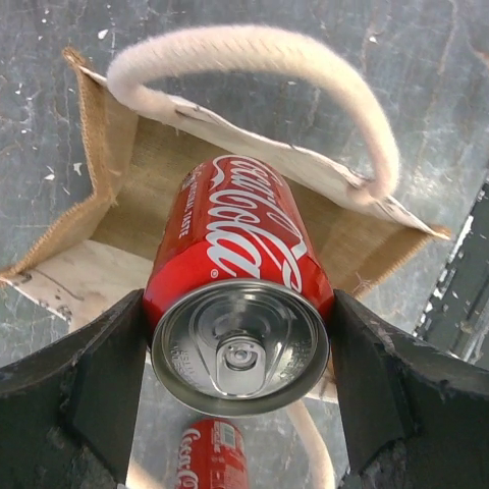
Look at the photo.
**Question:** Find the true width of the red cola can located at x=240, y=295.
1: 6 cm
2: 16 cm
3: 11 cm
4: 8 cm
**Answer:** 1

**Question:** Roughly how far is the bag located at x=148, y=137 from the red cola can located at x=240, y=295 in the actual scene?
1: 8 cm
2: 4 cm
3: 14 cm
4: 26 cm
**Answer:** 4

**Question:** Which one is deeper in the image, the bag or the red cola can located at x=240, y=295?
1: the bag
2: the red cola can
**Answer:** 1

